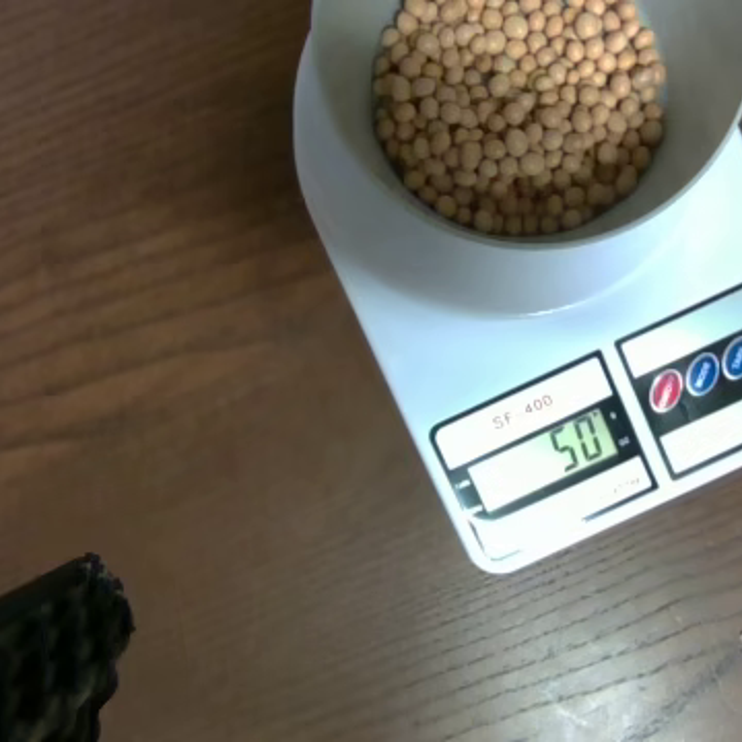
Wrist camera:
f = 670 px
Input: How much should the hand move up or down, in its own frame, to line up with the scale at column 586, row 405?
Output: 0.044 m down
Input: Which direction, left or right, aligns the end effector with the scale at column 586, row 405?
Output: right
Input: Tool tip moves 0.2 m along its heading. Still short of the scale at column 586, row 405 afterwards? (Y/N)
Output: N
